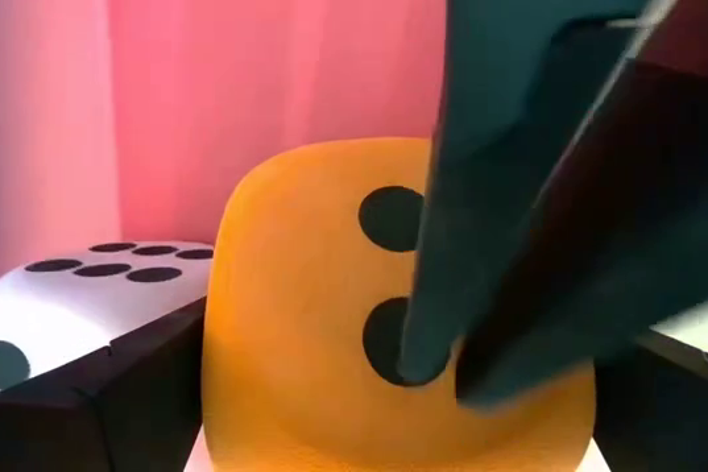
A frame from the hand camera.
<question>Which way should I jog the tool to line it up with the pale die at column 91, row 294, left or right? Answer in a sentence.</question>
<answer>To reach the pale die at column 91, row 294, the hand has to go left.</answer>
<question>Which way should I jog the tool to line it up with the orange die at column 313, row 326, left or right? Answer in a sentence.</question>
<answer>To reach the orange die at column 313, row 326, the hand has to go left.</answer>
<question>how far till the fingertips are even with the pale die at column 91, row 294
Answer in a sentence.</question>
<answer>Along where the gripper points, the separation between its tips and the pale die at column 91, row 294 is 1.9cm.</answer>
